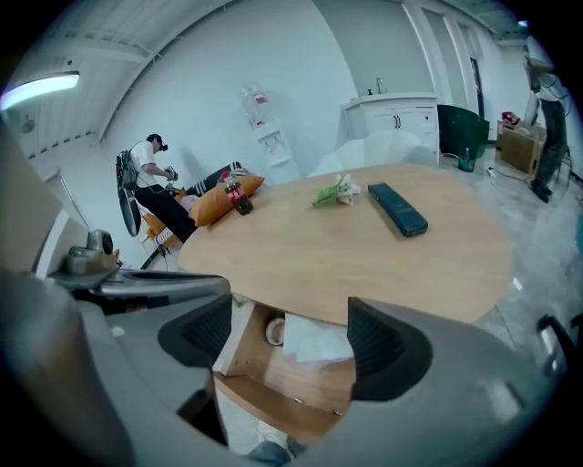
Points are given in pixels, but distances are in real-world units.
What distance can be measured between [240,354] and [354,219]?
0.328 meters

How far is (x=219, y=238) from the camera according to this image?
0.419 metres

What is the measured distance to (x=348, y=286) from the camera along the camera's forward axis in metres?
0.162

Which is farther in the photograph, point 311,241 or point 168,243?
point 168,243

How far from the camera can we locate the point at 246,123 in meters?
1.319

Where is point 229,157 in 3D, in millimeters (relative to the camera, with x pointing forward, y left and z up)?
(1555, 751, 935)

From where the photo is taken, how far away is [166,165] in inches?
61.06

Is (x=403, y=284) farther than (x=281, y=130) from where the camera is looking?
No

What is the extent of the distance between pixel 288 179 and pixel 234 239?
1.199 metres

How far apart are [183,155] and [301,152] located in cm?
160.7

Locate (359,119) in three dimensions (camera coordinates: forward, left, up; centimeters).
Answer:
(100.2, -67.1, 105.4)

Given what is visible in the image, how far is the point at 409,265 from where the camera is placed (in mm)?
143

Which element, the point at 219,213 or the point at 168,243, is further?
the point at 168,243

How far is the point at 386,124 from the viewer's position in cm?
90.5

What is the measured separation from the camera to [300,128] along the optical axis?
4.450ft

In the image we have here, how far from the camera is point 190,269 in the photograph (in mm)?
345

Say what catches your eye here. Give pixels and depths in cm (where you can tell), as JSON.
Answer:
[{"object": "dark blue flat case", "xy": [397, 209], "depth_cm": 19.7}, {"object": "tape roll", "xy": [274, 331], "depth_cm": 23.6}, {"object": "cola bottle", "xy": [238, 195], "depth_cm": 43.4}, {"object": "drawer", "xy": [272, 388]}]

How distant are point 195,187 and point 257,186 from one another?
1713 mm
